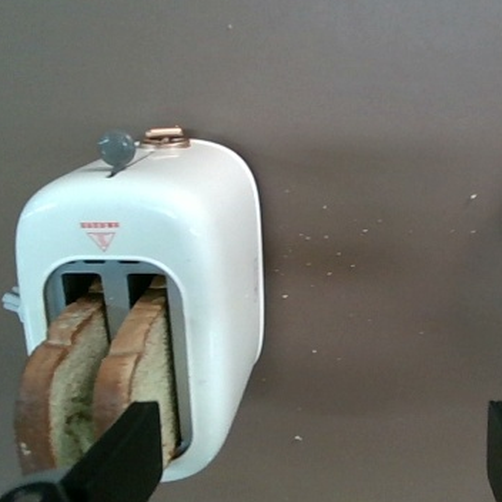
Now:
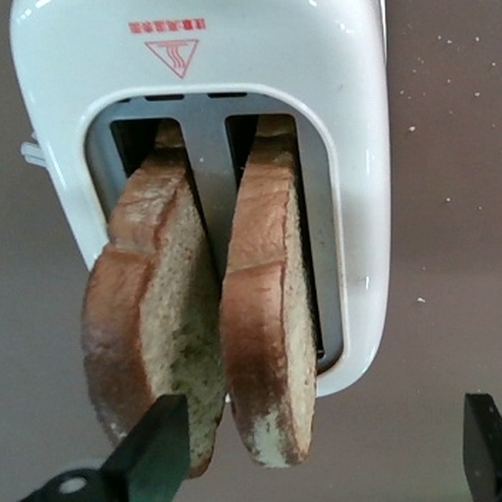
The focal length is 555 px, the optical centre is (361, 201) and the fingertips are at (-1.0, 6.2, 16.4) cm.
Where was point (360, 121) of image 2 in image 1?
[201, 279]
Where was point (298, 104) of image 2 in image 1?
[165, 268]
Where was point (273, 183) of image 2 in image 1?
[147, 312]
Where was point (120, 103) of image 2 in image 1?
[69, 263]
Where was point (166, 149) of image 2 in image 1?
[93, 293]
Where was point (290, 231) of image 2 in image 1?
[152, 340]
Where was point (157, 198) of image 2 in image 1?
[79, 317]
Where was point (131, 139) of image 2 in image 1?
[75, 286]
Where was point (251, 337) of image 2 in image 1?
[110, 388]
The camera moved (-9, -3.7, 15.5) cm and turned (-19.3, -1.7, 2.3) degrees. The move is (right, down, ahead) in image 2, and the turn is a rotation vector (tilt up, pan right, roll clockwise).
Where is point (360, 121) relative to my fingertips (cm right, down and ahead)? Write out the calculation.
In image 1: (201, 279)
Lens distortion: small
Corrected for the turn = (201, 279) rotated by (19.3, 1.7, -2.3) degrees = (217, 96)
Disparity in x = 217 - 360 = -143 px
Pixels from centre = 217 - 361 = -144 px
Depth = (focal length × move right - pixels from centre × move ahead) / disparity = (555 × (-9) - (-144) × 15.5) / (-143) = (-4995 - (-2232)) / (-143) = -2763 / (-143) = 19.3 cm
Right of the camera = (x - centre x) × depth / focal length = (360 - 361) × 19.3 / 555 = 0.0 cm
Down from the camera = (y - centre y) × depth / focal length = (121 - 201) × 19.3 / 555 = -2.8 cm
From the fingertips = (right, down, depth) - fingertips = (0.0, -2.8, 19.3) - (-1.0, 6.2, 16.4) = (1.0, -9.0, 2.9) cm
Between the fingers? no
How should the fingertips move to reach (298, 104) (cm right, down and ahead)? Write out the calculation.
In image 1: (165, 268)
Lens distortion: small
Corrected for the turn = (165, 268) rotated by (19.3, 1.7, -2.3) degrees = (180, 87)
Disparity in x = 180 - 298 = -118 px
Pixels from centre = 180 - 361 = -181 px
Depth = (focal length × move right - pixels from centre × move ahead) / disparity = (555 × (-9) - (-181) × 15.5) / (-118) = (-4995 - (-2805.5)) / (-118) = -2189.5 / (-118) = 18.6 cm
Right of the camera = (x - centre x) × depth / focal length = (298 - 361) × 18.6 / 555 = -2.1 cm
Down from the camera = (y - centre y) × depth / focal length = (104 - 201) × 18.6 / 555 = -3.3 cm
From the fingertips = (right, down, depth) - fingertips = (-2.1, -3.3, 18.6) - (-1.0, 6.2, 16.4) = (-1.1, -9.5, 2.2) cm
Between the fingers? no
